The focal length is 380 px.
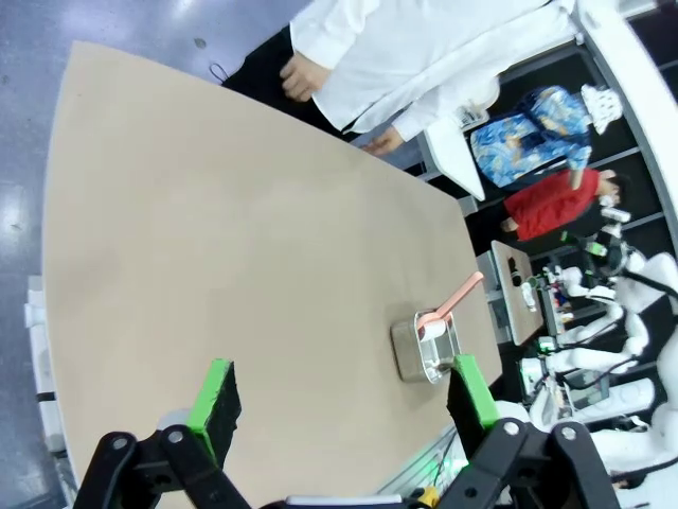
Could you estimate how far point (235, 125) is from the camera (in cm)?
49.4

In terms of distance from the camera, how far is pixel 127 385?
0.944ft

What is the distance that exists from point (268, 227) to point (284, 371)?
0.183 m

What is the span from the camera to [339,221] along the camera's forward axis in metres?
0.628

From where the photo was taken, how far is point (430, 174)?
1.539 metres

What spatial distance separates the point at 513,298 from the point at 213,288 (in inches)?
80.98

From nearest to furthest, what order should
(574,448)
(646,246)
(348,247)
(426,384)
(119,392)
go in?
(574,448) → (119,392) → (348,247) → (426,384) → (646,246)

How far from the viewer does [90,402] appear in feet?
0.837

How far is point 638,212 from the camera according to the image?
10.085 ft

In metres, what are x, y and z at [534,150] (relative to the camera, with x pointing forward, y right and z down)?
(1.758, 1.016, -0.570)

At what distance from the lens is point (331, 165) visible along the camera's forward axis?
2.158 feet

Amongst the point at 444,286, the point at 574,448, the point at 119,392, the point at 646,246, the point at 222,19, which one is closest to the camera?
the point at 574,448

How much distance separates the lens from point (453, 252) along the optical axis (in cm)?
104.3

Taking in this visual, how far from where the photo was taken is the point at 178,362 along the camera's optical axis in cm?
33.6

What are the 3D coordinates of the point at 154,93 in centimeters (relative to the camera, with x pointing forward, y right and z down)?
(39.2, -21.9, -19.8)

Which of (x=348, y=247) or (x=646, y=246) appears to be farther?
(x=646, y=246)

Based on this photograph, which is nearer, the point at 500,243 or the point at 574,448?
the point at 574,448

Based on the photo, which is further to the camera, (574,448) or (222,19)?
(222,19)

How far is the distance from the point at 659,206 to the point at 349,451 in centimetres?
415.7

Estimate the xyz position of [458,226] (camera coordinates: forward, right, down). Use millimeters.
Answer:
(1154, 373, -105)

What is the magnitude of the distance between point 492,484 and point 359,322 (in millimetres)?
520

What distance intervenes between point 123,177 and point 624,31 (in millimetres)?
4593

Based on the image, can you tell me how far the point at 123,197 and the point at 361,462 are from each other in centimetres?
45.3
